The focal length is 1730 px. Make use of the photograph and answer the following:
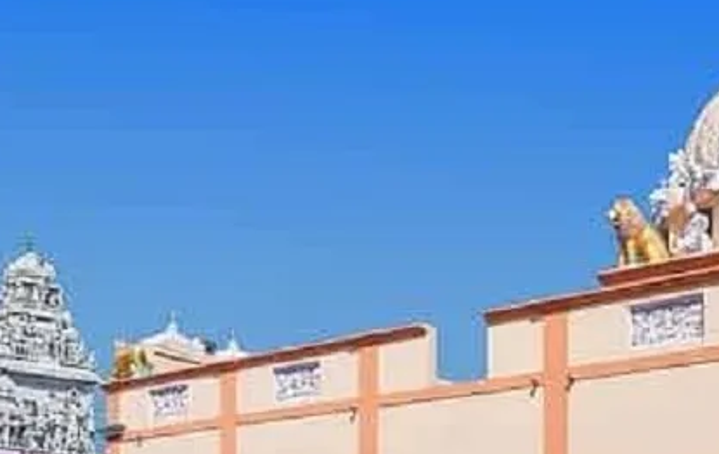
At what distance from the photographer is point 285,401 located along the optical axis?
25.7 metres

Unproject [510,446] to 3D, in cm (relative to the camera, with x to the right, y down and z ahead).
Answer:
(193, 280, 2199)

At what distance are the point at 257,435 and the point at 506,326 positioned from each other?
546cm

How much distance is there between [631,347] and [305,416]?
608cm

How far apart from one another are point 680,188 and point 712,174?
0.80 meters

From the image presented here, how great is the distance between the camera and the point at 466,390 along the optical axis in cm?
2265

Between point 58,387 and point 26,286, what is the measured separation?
12.4 feet

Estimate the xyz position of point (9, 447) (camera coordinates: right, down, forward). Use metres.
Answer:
(-11.80, 7.45, 58.44)

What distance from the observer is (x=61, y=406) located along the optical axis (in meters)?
61.3

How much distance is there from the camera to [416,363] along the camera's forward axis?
77.5 ft

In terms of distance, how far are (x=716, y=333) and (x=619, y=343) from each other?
142 cm

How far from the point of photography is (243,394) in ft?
87.0

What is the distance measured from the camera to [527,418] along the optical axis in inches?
860

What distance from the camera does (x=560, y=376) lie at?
21511mm

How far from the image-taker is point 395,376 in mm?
23872

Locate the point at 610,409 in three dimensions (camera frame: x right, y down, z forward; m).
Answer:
(3.05, 2.22, 20.87)

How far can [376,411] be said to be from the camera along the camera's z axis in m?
24.0
